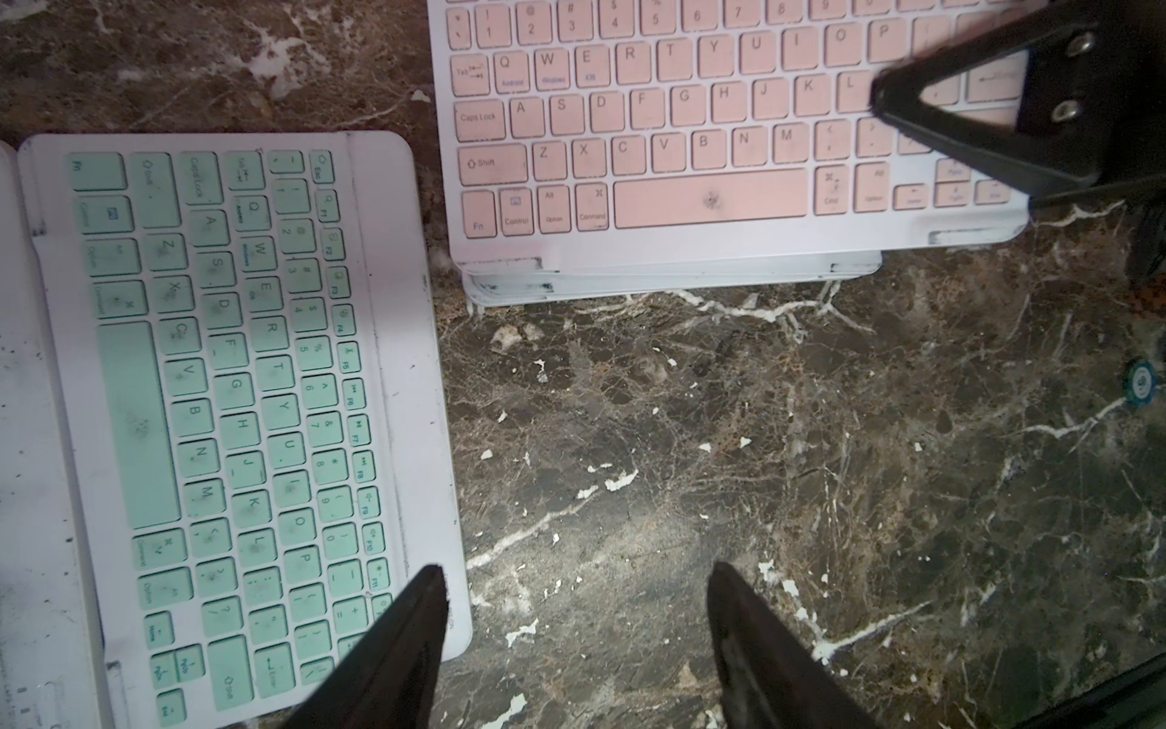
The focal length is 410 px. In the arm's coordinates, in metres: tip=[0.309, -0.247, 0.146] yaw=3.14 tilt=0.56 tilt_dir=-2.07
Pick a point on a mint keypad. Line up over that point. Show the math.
Mint keypad: at (240, 410)
Going straight down, the gripper lands at: (504, 459)
Error right in the image ≈ -0.121 m
Error up in the image ≈ 0.029 m
Image right, in the arm's axes = (cos(yaw), sin(yaw)) = (cos(3.14), sin(3.14)) = (-1.000, 0.002)
Image up, in the arm's axes = (-sin(yaw), cos(yaw)) = (-0.002, -1.000)
Move = error right × image right + error up × image up = -0.121 × (-1.000, 0.002) + 0.029 × (-0.002, -1.000) = (0.121, -0.029) m
Target = tip + move = (0.309, -0.247) + (0.121, -0.029) = (0.430, -0.276) m
Distance to move = √(0.121² + (-0.029)²) = 0.124 m
Lined up before moving (within 0.02 m)? 0.124 ≥ 0.02, so no
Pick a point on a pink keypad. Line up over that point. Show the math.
Pink keypad: at (694, 126)
Going straight down, the gripper lands at: (504, 459)
Error right in the image ≈ 0.071 m
Error up in the image ≈ 0.142 m
Image right, in the arm's axes = (cos(yaw), sin(yaw)) = (cos(3.14), sin(3.14)) = (-1.000, 0.002)
Image up, in the arm's axes = (-sin(yaw), cos(yaw)) = (-0.002, -1.000)
Move = error right × image right + error up × image up = 0.071 × (-1.000, 0.002) + 0.142 × (-0.002, -1.000) = (-0.071, -0.142) m
Target = tip + move = (0.309, -0.247) + (-0.071, -0.142) = (0.238, -0.389) m
Distance to move = √((-0.071)² + (-0.142)²) = 0.159 m
Lined up before moving (within 0.02 m)? 0.159 ≥ 0.02, so no
